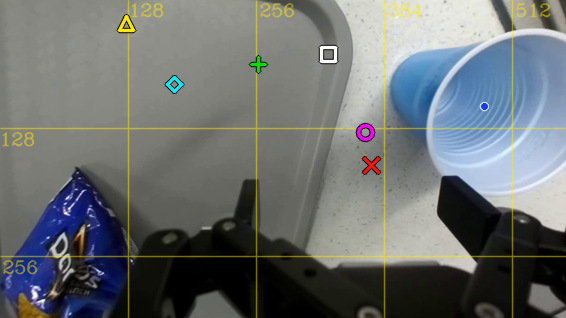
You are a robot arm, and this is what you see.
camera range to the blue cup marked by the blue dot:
25.3 cm
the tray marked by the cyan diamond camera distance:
27.8 cm
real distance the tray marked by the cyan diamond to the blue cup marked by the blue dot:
24.7 cm
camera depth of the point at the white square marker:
27.0 cm
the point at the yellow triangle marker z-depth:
26.1 cm
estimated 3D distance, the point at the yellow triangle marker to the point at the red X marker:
23.9 cm
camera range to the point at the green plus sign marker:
27.4 cm
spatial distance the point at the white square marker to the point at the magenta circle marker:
7.7 cm
